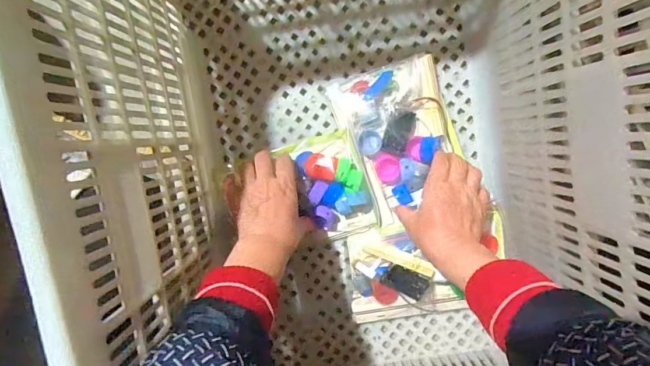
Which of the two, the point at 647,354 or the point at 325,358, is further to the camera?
the point at 325,358

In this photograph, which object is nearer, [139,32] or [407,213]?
[139,32]

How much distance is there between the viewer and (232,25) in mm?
519

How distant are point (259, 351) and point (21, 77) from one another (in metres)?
0.249

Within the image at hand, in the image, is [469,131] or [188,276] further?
[469,131]

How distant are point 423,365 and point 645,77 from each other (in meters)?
0.433

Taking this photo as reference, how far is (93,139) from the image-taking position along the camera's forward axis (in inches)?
12.07

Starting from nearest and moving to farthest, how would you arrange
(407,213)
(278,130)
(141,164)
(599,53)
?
1. (599,53)
2. (141,164)
3. (407,213)
4. (278,130)

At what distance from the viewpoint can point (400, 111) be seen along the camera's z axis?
1.668 ft

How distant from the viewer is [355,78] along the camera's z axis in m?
0.509

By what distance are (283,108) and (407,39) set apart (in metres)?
0.183

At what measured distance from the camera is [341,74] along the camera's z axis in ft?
1.705

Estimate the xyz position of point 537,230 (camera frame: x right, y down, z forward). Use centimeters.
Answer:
(22.8, 5.1, 43.0)

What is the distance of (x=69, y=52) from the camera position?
11.55 inches

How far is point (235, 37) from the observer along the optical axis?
0.521m

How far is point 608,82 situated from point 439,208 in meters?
0.195

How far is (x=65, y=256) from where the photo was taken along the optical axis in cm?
25.6

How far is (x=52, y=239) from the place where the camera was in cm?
24.8

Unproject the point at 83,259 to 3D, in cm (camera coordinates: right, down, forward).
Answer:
(-16.3, 5.1, 27.0)

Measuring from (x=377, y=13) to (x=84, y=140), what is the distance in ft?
1.239

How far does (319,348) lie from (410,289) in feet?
0.516

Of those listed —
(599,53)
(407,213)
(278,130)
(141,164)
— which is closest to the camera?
(599,53)

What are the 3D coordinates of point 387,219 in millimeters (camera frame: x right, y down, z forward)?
(84, 48, 531)
